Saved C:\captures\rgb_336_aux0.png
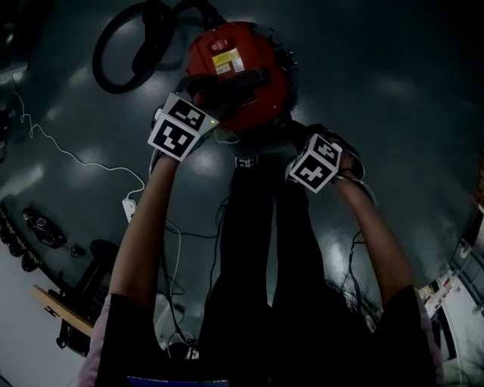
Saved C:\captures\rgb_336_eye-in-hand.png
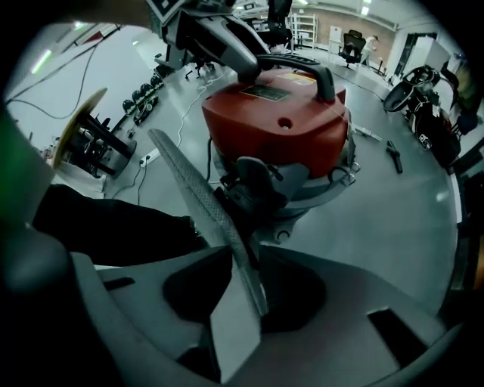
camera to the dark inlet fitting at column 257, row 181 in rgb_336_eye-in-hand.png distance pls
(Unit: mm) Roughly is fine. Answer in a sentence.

The z-distance from the camera to the dark inlet fitting at column 257, row 181 in rgb_336_eye-in-hand.png is 111 mm.

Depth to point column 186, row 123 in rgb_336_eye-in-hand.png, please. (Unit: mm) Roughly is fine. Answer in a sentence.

The z-distance from the camera to point column 186, row 123 in rgb_336_eye-in-hand.png is 901 mm.

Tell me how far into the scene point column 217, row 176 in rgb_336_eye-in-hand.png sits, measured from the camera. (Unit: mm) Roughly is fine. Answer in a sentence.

Relative to the camera, point column 217, row 176 in rgb_336_eye-in-hand.png sits at a depth of 617 mm.

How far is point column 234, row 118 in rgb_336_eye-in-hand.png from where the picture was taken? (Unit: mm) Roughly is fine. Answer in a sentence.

Looking through the camera, point column 234, row 118 in rgb_336_eye-in-hand.png is about 104 mm away.

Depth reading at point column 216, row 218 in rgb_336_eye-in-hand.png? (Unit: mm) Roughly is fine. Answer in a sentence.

Point column 216, row 218 in rgb_336_eye-in-hand.png has a depth from the camera of 110 mm.

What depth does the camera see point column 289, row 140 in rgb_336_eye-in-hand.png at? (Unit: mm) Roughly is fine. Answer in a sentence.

From the lens, point column 289, row 140 in rgb_336_eye-in-hand.png is about 93 mm away.

